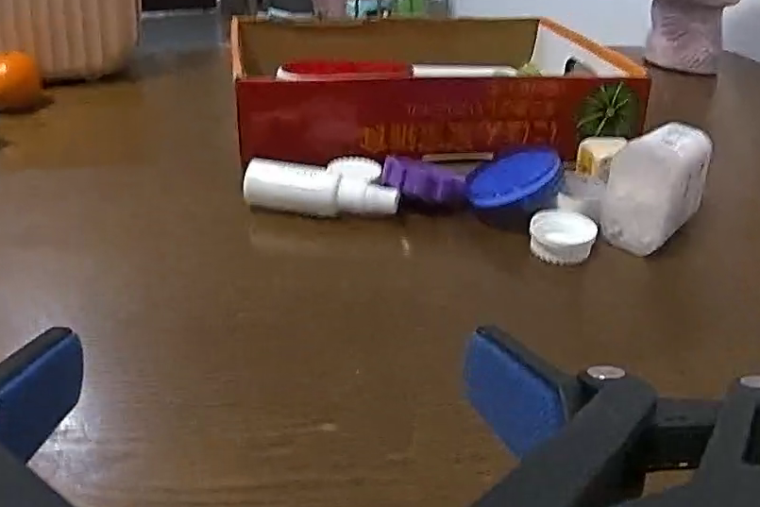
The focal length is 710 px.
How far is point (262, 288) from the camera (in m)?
0.373
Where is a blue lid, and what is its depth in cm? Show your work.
Pixel: (514, 177)
Opposite edges: (467, 196), (561, 160)
Span in pixels = sqrt((561 - 467)^2 + (196 - 160)^2) = 101 px
Physical span ≈ 6.4 cm
Depth = focal length * physical span / span in pixels = 710 * 6.4 / 101 = 45.0 cm
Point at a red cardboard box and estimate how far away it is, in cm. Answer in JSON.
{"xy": [582, 92], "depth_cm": 49.9}
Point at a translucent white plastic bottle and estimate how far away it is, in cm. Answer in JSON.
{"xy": [655, 186], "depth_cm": 37.4}
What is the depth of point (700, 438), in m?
0.080
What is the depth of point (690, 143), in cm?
38.6
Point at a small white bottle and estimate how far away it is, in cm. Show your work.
Pixel: (272, 186)
Opposite edges: (243, 180), (398, 205)
Span in pixels = sqrt((398 - 243)^2 + (205 - 180)^2) = 157 px
Physical span ≈ 9.8 cm
Depth = focal length * physical span / span in pixels = 710 * 9.8 / 157 = 44.3 cm
